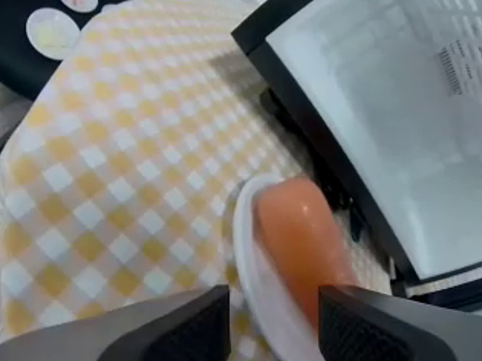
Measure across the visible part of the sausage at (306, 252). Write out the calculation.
Real span: about 4.7 cm
Opposite edges: (275, 269), (343, 233)
Span in pixels = sqrt((343 - 275)^2 + (269 - 233)^2) = 77 px
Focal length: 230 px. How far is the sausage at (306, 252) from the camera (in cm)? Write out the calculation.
Depth = focal length * real span / span in pixels = 230 * 4.7 / 77 = 14.0 cm
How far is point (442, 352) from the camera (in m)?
0.045
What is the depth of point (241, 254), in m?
0.134
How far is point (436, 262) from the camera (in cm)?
29.3
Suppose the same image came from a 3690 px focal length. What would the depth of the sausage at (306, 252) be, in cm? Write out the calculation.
Depth = focal length * real span / span in pixels = 3690 * 4.7 / 77 = 225.2 cm
